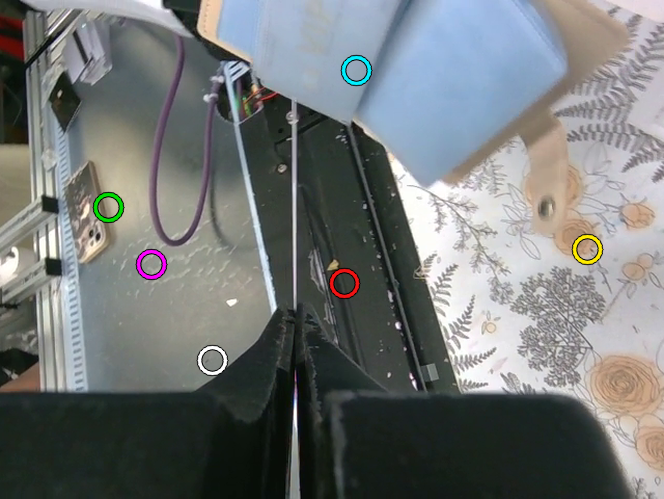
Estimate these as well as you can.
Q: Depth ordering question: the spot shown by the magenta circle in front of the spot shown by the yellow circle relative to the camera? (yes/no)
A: No
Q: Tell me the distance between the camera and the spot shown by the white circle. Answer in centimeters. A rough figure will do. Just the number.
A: 49
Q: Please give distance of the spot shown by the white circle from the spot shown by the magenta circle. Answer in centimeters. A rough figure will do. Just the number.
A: 16
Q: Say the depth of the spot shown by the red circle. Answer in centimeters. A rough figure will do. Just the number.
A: 42
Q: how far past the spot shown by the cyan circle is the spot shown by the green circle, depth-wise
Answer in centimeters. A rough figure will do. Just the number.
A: 42
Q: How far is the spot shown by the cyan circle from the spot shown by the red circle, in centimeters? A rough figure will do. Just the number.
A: 25
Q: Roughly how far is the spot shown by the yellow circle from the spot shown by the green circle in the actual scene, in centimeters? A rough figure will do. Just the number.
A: 58
